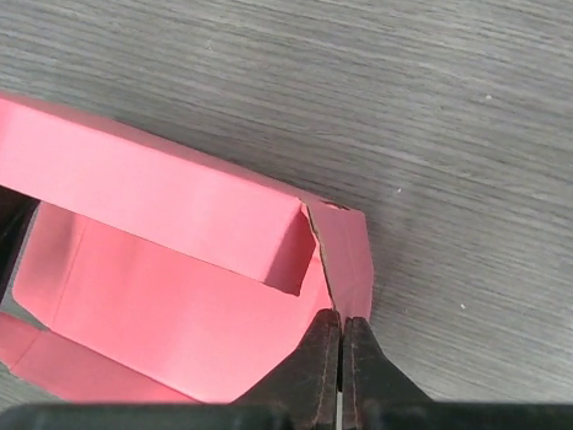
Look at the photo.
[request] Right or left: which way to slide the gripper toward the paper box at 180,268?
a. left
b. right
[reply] a
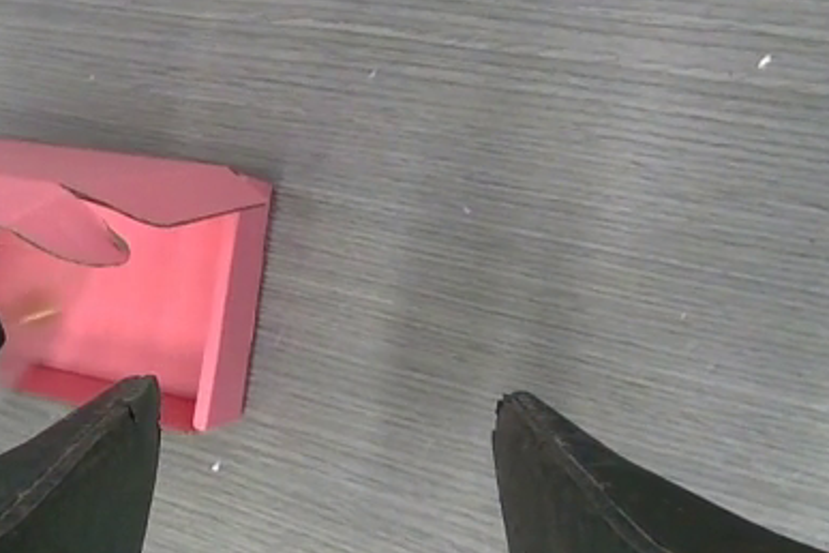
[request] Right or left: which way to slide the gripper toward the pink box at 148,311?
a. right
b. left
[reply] b
